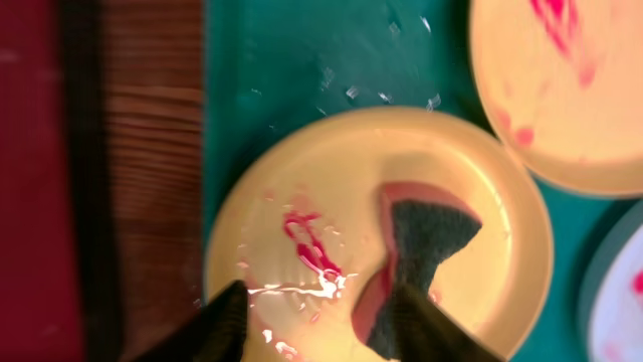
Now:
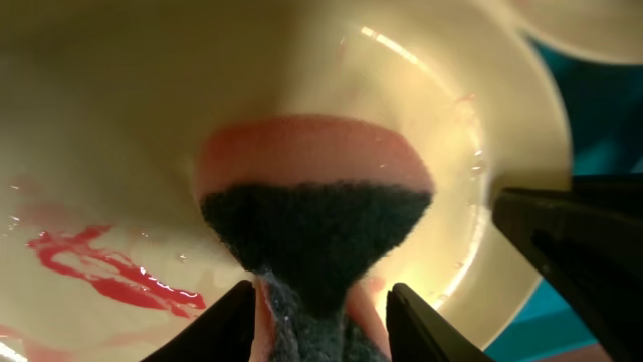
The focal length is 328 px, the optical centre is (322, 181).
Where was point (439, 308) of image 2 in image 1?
[476, 332]
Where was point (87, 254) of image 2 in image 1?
[304, 227]
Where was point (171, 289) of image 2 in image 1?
[330, 261]
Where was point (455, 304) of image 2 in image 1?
[486, 330]
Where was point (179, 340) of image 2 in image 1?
on the gripper
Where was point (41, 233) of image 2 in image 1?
[291, 210]
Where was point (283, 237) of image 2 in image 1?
[420, 225]
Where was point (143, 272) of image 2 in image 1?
[322, 246]
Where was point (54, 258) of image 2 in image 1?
[288, 225]
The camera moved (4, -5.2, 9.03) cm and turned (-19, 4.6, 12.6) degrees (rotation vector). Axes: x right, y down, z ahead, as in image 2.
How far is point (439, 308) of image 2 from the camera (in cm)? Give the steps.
Match in image 1: (476, 332)
Lens distortion: small
With the camera's turn undone = (476, 332) rotated by (19, -4.6, -12.6) degrees = (450, 182)
Parallax in y = 182 - 308 = -126 px
Pixels from centre = 182 - 181 = 1 px
Depth = (focal length * move down - pixels from centre * move ahead) / parallax = (328 * (-5.2) - 1 * 9.03) / (-126) = (-1705.6 - 9.03) / (-126) = -1714.63 / (-126) = 13.6 cm
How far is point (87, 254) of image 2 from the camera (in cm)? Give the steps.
Match in image 1: (304, 227)
Lens distortion: small
With the camera's turn undone = (304, 227) rotated by (19, -4.6, -12.6) degrees = (276, 124)
Parallax in x = 276 - 87 = 189 px
Pixels from centre = 276 - 322 = -46 px
Depth = (focal length * move right - pixels from centre * move ahead) / parallax = (328 * 4 - (-46) * 9.03) / 189 = (1312 - (-415.38)) / 189 = 1727.38 / 189 = 9.1 cm
